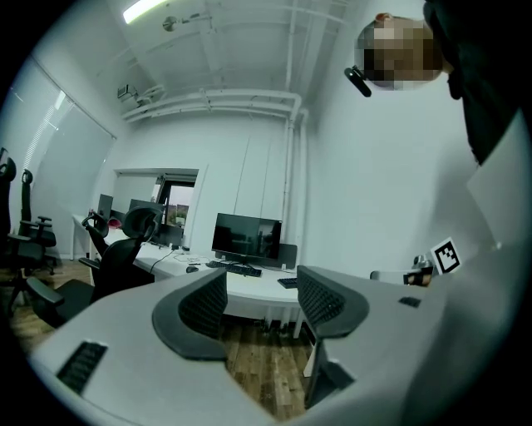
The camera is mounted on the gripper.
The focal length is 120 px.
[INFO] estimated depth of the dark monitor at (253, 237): 111.0 centimeters.
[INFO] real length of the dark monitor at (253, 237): 61.0 centimeters.
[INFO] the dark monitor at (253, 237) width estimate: 35.6 centimeters.
